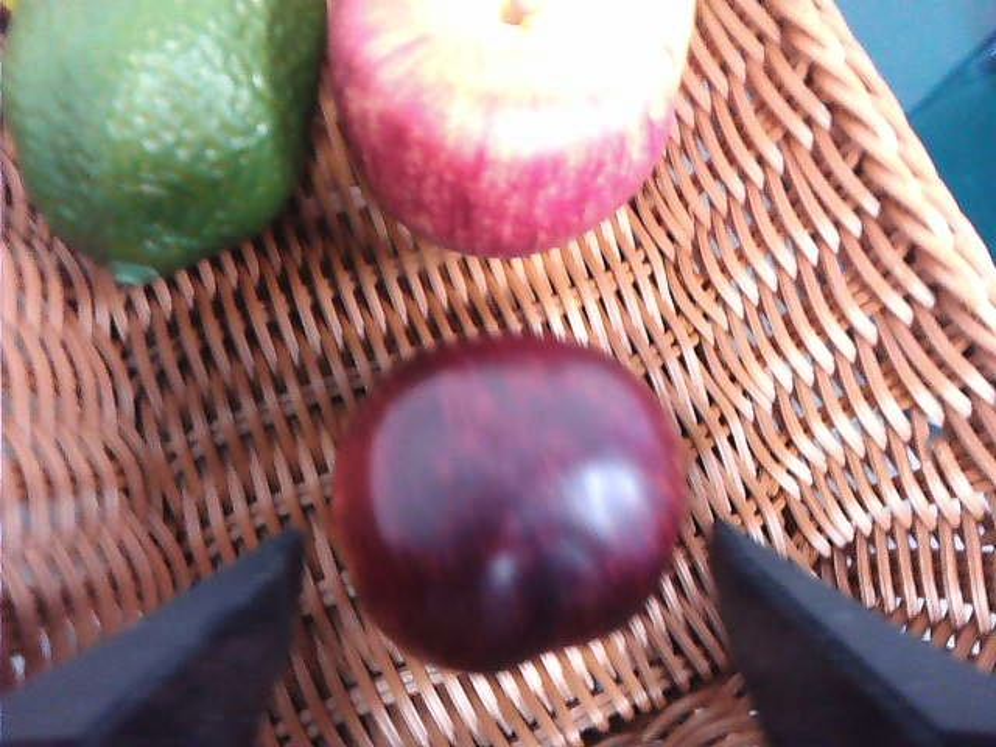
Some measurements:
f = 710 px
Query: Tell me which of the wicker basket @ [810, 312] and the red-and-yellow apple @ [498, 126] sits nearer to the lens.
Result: red-and-yellow apple
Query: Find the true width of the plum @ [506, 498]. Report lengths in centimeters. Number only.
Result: 5.7
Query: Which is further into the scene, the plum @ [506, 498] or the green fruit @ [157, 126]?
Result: green fruit
